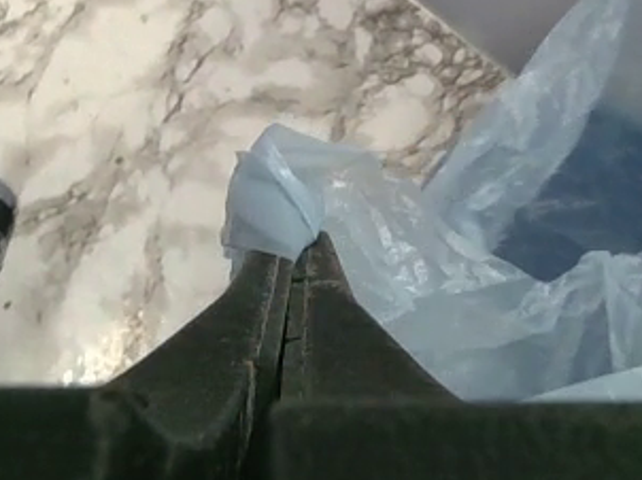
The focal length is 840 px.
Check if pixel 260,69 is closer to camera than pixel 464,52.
Yes
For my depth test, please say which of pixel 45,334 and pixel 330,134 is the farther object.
Pixel 330,134
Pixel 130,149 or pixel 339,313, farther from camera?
Pixel 130,149
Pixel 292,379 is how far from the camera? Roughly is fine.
3 inches
